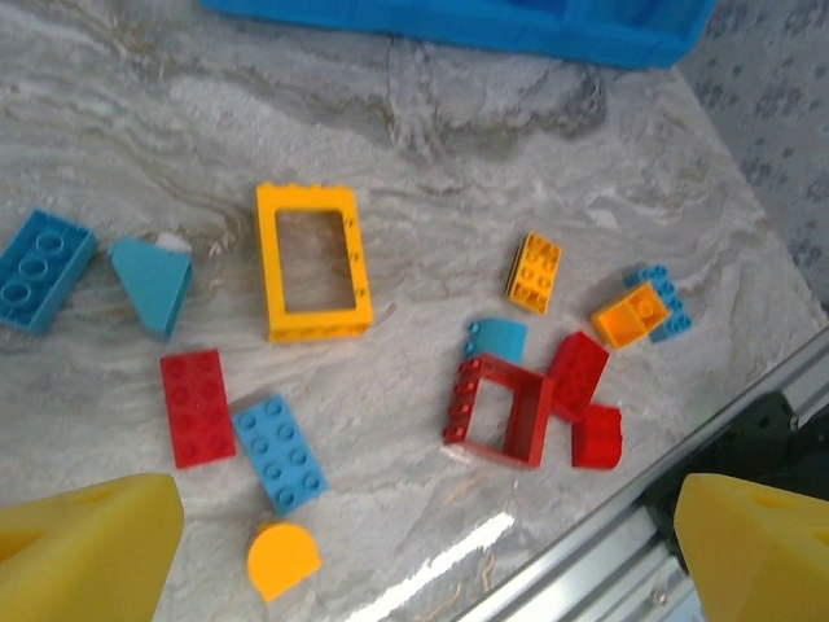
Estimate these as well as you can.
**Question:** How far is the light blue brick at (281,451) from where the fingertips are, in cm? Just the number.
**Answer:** 22.1

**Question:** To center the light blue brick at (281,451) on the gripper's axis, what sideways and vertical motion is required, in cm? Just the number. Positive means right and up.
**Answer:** [-8.4, -12.8]

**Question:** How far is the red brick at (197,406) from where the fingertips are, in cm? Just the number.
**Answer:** 23.1

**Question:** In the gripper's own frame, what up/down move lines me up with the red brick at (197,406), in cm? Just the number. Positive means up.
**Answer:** -9.9

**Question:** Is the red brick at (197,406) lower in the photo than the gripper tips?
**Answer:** no

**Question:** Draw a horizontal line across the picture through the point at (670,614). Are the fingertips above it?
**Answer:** yes

